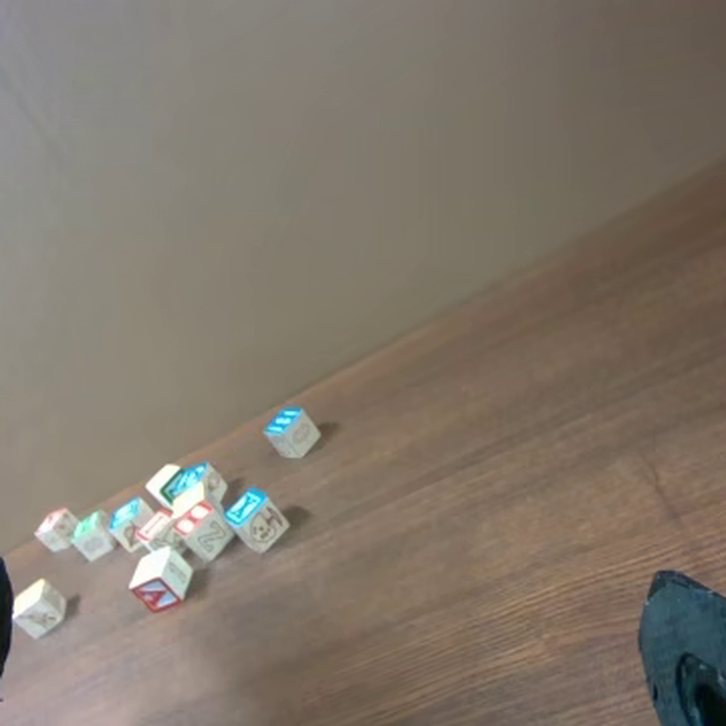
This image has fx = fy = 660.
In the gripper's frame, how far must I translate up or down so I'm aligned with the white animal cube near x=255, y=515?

down by 21.7 centimeters

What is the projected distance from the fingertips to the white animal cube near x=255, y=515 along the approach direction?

about 30.1 centimeters

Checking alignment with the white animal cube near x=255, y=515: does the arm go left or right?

left

